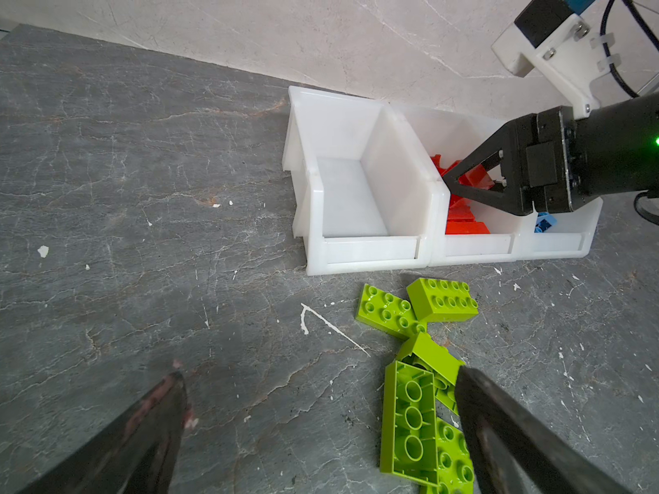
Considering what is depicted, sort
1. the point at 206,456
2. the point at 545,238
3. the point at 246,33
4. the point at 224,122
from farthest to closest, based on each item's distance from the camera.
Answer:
the point at 246,33 → the point at 224,122 → the point at 545,238 → the point at 206,456

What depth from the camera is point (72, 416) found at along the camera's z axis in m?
0.165

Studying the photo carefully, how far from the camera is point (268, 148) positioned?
0.340m

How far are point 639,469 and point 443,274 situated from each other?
0.208 meters

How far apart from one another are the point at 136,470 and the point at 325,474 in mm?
140

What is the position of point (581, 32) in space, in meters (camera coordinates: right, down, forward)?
(0.175, -0.139, 0.188)

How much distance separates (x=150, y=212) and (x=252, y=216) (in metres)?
0.089

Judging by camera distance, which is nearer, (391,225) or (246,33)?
(391,225)

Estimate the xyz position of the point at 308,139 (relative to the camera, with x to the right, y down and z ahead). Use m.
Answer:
(-0.019, -0.089, 0.239)

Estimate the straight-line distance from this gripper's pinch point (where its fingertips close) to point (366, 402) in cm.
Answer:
13.6

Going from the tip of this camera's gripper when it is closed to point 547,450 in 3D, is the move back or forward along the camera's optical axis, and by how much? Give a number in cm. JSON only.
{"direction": "back", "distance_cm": 3.2}

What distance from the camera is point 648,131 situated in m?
0.167

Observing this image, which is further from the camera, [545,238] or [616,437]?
[545,238]

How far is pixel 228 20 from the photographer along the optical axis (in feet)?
1.339

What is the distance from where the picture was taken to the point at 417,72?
1.669 ft

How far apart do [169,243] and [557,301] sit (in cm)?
42.0

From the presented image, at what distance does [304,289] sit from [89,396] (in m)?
0.155

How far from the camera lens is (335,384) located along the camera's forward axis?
0.705 ft

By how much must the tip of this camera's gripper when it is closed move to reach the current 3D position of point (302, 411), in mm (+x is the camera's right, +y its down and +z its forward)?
(-17, 60, 102)

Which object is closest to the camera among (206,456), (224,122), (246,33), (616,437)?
(206,456)

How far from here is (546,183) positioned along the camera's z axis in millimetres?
190

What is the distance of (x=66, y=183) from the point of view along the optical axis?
0.242 metres

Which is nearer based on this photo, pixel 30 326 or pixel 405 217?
pixel 30 326

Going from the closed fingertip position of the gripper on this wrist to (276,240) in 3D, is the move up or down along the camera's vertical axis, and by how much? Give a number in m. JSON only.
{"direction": "up", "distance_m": 0.053}

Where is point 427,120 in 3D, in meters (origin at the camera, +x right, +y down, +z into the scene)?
(0.127, -0.155, 0.357)

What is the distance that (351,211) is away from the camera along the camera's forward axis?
31.8 cm

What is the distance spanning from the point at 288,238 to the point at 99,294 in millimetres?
152
